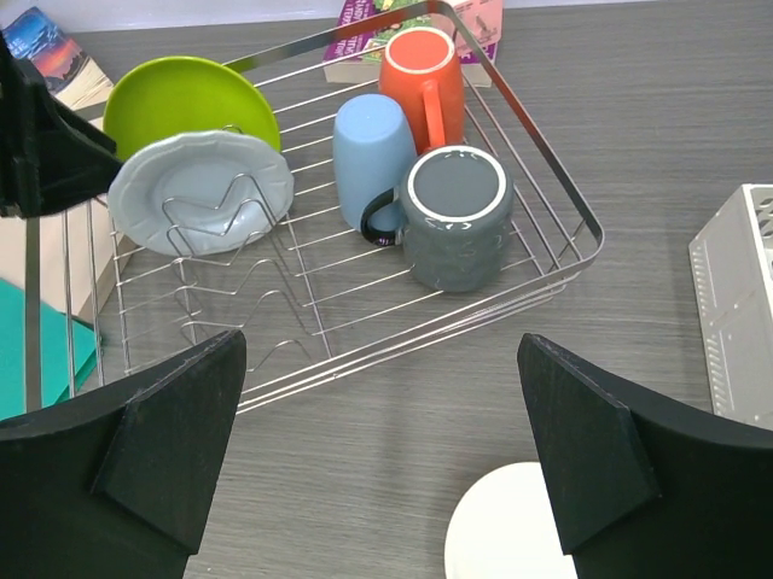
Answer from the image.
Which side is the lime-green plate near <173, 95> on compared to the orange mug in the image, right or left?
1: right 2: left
2

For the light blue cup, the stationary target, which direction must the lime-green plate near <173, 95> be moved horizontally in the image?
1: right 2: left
1

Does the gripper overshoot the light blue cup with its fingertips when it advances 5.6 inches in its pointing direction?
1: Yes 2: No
2

